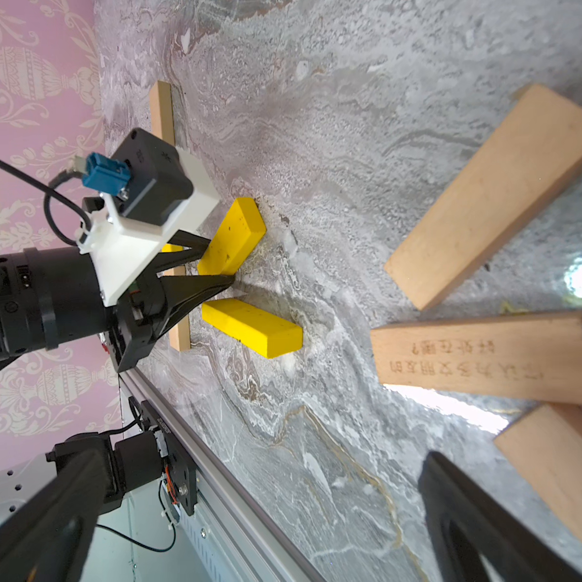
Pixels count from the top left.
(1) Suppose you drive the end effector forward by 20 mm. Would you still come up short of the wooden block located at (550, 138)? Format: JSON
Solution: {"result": true}
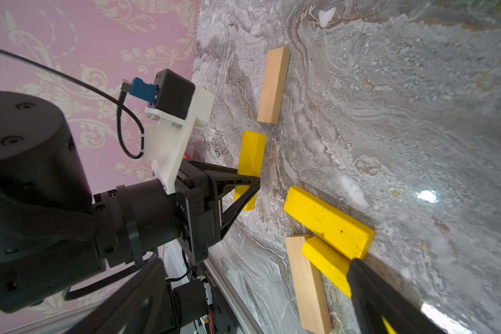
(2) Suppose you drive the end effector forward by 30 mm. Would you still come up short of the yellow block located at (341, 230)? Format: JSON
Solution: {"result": true}
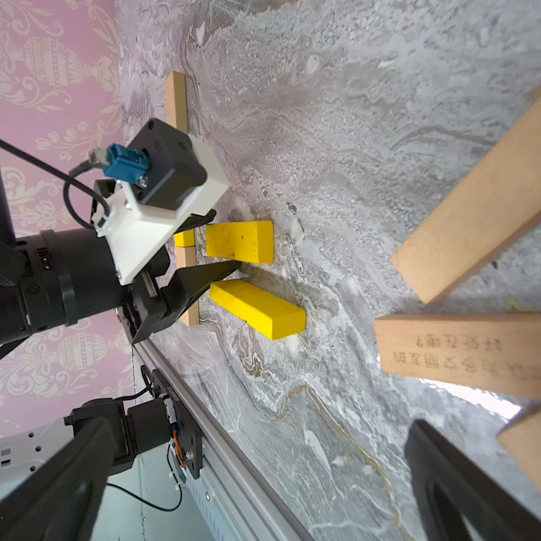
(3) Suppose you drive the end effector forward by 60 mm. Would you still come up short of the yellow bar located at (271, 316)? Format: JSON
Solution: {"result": true}
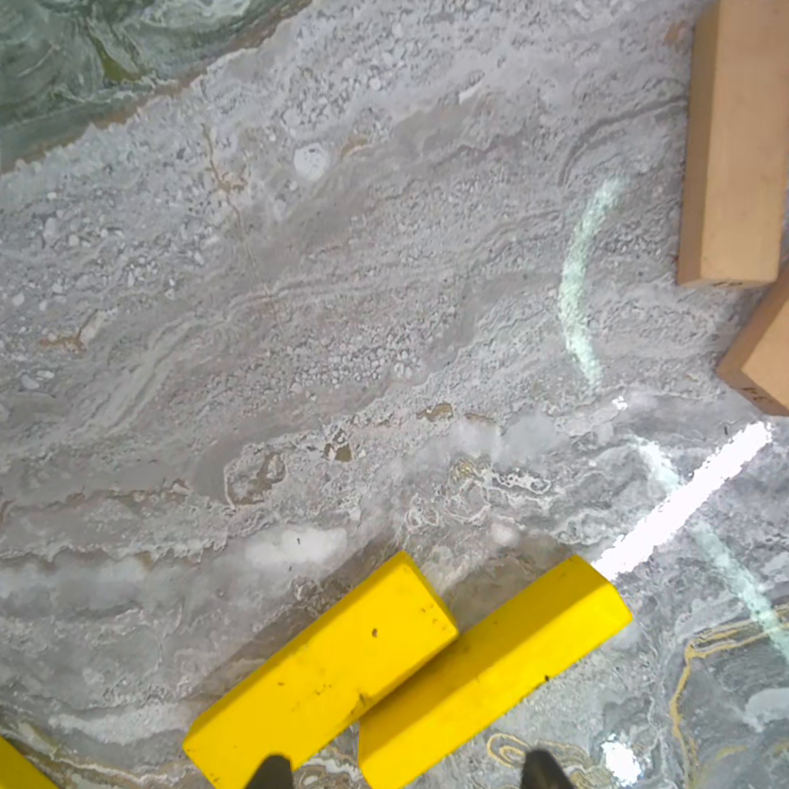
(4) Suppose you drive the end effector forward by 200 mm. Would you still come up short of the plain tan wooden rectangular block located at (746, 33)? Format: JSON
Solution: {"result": false}
